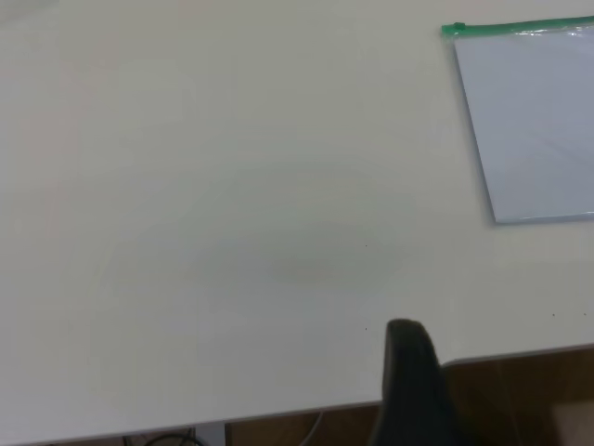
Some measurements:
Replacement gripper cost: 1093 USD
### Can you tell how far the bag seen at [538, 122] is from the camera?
Around 550 millimetres

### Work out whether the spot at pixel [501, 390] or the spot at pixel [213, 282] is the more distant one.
The spot at pixel [501, 390]

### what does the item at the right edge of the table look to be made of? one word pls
Plastic

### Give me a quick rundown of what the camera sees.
A mostly bare, pale tabletop fills the view, with a clear zip pouch that has a green strip along its top at the right edge. A dark gripper finger pokes in from the bottom, and below the table's front edge there's a brown area with some cables.

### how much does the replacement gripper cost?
The replacement gripper costs 1093 USD.

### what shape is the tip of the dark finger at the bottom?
Rounded, blunt end

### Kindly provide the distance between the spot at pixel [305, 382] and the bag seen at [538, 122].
Around 332 millimetres

